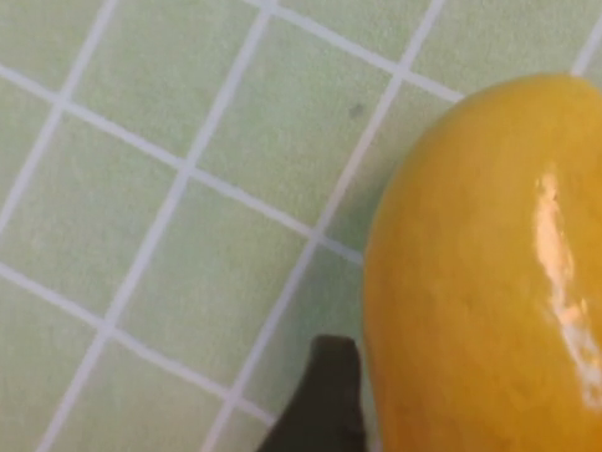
Can you tell how far the point at <169, 240> is from the camera?
(A) 63.1 cm (B) 21.5 cm (C) 36.8 cm
Answer: (B) 21.5 cm
I'd like the distance from the camera to the point at <526, 52>.
(A) 20.0 cm (B) 38.9 cm
Answer: (A) 20.0 cm
How much is the distance from the point at <268, 316> to the deeper orange fruit at pixel <515, 314>?
(A) 5.7 cm (B) 9.6 cm (C) 16.1 cm
Answer: (B) 9.6 cm
Checking: how far is the point at <169, 240> from the point at <90, 427>?
(A) 5.8 cm (B) 11.9 cm
Answer: (A) 5.8 cm
What is the distance between the point at <444, 356> and the point at <330, 132>, measured point to point?
(A) 20.3 cm (B) 9.5 cm
Answer: (B) 9.5 cm
Which is farther from the spot the photo was taken from, the point at <268, 316> or the point at <444, 356>?
(A) the point at <268, 316> (B) the point at <444, 356>
Answer: (A) the point at <268, 316>
Is the deeper orange fruit at pixel <515, 314> in excess of 25 cm from the lens?
(A) No (B) Yes
Answer: (A) No
Say the depth of the point at <572, 379>.
(A) 18.9 cm (B) 12.3 cm
Answer: (B) 12.3 cm
